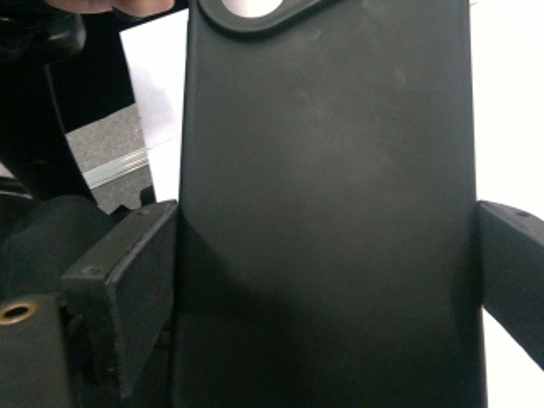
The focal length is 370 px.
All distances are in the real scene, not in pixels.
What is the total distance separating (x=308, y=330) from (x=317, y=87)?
0.05 m

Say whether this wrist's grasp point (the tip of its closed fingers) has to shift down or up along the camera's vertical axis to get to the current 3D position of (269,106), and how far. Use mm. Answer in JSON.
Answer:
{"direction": "up", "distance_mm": 29}

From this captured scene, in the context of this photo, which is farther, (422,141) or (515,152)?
(515,152)

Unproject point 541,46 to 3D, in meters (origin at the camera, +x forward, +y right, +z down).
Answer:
(0.311, 0.237, -0.138)

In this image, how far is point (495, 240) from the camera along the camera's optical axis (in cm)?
7.6

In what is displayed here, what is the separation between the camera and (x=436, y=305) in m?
0.08

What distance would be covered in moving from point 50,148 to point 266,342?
1.408 ft

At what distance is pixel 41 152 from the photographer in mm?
415

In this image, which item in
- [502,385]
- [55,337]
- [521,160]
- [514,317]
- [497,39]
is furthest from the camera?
[497,39]

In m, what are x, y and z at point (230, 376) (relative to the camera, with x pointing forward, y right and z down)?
(0.080, -0.009, 0.037)

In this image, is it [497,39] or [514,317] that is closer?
[514,317]

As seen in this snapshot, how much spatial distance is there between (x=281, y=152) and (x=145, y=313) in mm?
43

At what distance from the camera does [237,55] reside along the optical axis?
8.6 cm

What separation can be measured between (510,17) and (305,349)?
407 mm

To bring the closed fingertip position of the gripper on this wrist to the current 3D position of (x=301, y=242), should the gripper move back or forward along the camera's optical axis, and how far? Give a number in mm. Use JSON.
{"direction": "back", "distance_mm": 32}

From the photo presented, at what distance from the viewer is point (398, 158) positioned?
80 millimetres

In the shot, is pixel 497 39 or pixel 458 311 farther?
pixel 497 39

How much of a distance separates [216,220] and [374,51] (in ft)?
0.17

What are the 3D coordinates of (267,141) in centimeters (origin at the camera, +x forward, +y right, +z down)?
(8.3, -0.1, -1.4)

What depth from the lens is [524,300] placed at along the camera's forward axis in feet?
0.23

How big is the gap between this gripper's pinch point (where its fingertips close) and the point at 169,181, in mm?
219

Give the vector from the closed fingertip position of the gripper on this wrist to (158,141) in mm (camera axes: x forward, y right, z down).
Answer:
(229, -116, -63)

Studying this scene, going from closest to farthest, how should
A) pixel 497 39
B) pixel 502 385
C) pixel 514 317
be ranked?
1. pixel 514 317
2. pixel 502 385
3. pixel 497 39

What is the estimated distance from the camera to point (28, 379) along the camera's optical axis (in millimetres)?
45

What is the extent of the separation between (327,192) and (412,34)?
4.2 centimetres

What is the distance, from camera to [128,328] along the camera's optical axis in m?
0.06

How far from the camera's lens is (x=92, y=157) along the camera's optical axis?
1376 mm
